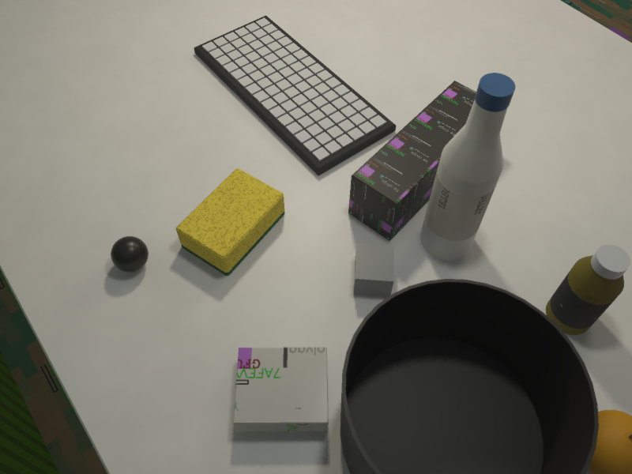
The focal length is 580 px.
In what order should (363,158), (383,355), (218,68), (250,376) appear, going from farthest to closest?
(218,68)
(363,158)
(383,355)
(250,376)

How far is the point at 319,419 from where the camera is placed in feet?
1.747

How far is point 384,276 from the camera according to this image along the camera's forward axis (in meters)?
0.612

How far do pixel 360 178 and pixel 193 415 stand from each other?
301 mm

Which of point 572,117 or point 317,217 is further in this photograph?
point 572,117

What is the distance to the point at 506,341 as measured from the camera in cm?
55.7

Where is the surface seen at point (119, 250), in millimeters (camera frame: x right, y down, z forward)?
(-211, 15, 623)

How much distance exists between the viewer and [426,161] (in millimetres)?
653

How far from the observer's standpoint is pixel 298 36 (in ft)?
2.925

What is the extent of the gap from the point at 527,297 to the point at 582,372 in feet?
0.566

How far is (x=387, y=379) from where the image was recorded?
578 mm

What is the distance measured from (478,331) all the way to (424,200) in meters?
0.186

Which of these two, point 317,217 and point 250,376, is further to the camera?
point 317,217

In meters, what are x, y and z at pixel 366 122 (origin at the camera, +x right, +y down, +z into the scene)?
(0.066, -0.150, 0.763)

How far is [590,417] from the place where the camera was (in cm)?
45.3

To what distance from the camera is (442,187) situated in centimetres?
58.0

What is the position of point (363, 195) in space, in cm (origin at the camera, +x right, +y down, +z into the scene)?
(5.3, -4.7, 65.2)

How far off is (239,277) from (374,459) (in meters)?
0.240

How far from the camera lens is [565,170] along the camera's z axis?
0.740 m

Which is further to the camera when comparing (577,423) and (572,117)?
(572,117)

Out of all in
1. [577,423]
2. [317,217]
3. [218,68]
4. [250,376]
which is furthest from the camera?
[218,68]

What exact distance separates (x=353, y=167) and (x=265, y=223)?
15.0 cm

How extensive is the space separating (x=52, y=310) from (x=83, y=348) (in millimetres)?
61
